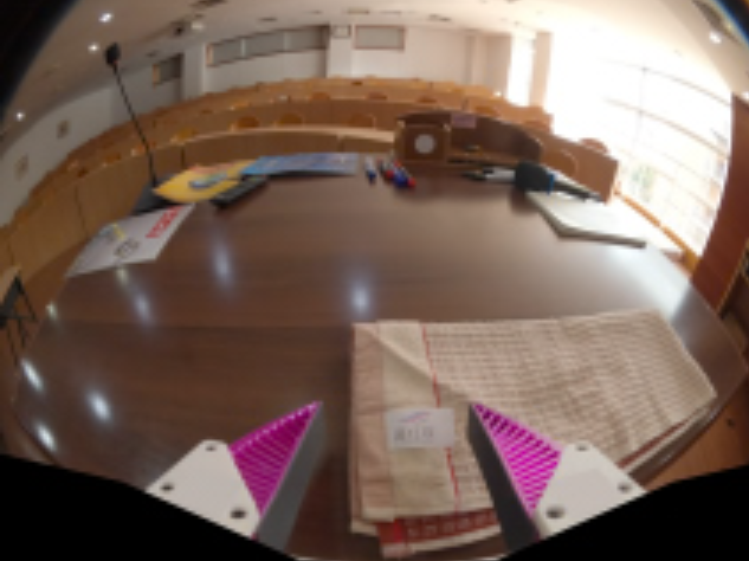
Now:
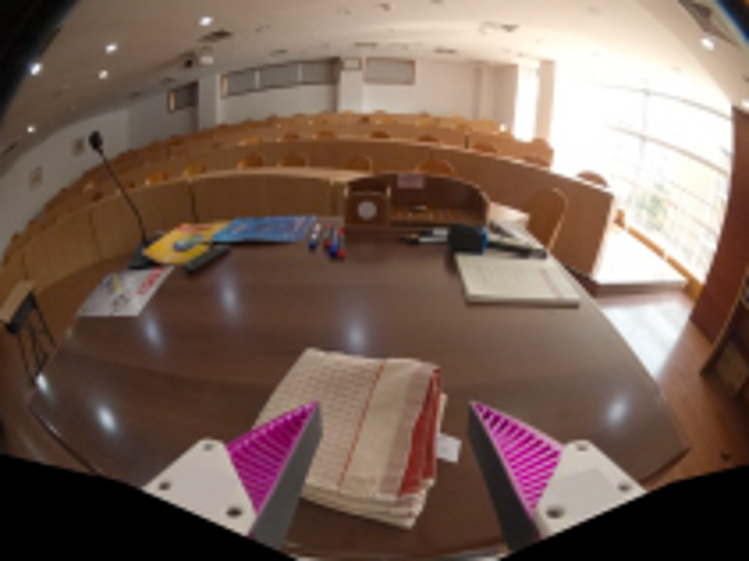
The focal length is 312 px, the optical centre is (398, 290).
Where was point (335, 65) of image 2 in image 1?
[324, 32]
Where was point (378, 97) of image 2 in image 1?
[367, 63]
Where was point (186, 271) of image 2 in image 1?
[216, 205]
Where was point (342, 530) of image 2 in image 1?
hidden
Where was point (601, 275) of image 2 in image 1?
hidden
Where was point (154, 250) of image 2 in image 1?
[166, 189]
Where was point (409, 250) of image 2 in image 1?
[474, 186]
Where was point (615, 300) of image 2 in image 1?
hidden
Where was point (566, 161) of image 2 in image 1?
[560, 129]
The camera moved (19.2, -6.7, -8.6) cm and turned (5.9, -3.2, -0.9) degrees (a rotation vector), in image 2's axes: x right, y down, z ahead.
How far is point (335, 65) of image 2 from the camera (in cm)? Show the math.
In image 1: (324, 32)
Lens distortion: too large to triangulate
Estimated depth ≈ 557.6 cm
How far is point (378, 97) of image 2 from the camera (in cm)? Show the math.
In image 1: (367, 63)
Lens distortion: too large to triangulate
Estimated depth ≈ 597.1 cm
